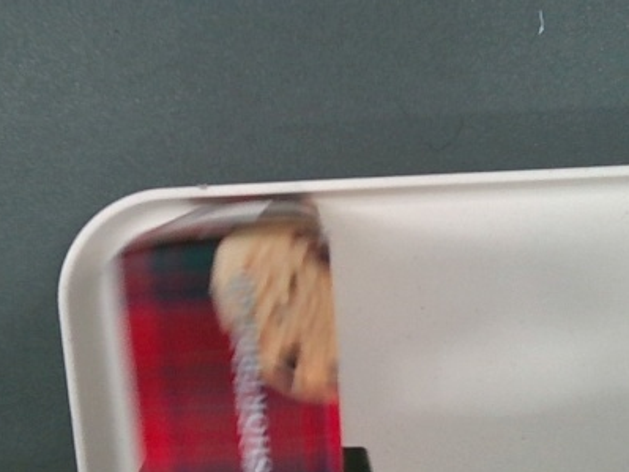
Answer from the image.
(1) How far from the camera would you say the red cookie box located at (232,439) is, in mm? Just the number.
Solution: 99
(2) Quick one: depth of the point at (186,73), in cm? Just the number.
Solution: 19.4
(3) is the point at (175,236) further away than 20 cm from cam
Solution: no
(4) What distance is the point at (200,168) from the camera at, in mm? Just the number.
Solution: 197
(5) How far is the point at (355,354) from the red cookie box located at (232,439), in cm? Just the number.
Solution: 10.8
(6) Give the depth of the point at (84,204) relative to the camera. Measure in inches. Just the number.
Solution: 7.7
